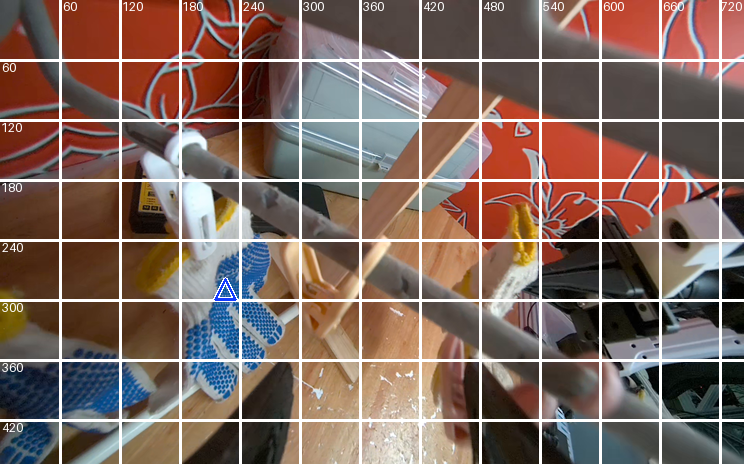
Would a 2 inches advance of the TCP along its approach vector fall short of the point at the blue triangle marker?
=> yes
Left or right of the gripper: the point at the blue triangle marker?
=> left
